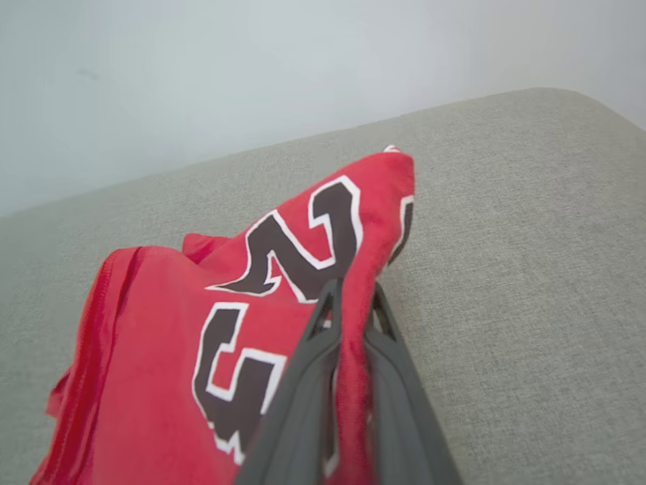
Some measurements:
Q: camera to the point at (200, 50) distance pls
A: roughly 502 millimeters
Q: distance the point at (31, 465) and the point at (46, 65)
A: roughly 560 millimeters
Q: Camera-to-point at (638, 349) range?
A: roughly 140 millimeters
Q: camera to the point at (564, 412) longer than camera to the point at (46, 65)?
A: no
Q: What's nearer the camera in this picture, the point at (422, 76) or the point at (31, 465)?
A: the point at (31, 465)
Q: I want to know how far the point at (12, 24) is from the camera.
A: roughly 484 millimeters
